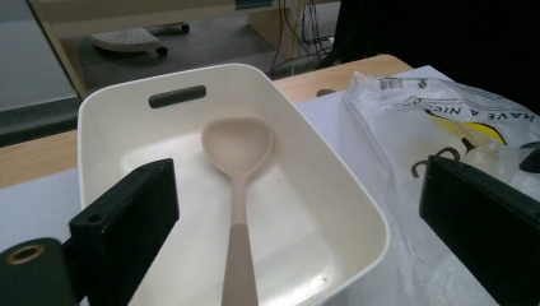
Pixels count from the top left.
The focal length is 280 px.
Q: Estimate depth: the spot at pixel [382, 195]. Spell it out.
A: thirty-four centimetres
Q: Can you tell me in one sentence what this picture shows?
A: A robot's or hand-held gripper's dark fingers frame a white tray with a beige spoon in it, next to a printed plastic bag on a table.
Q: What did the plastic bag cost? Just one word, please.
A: Unknown
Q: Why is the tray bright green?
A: It's actually white or cream.
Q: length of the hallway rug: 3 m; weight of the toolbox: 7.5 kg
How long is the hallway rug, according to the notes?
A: The hallway rug is 3 m long.
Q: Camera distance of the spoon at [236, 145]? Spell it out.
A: thirty-five centimetres
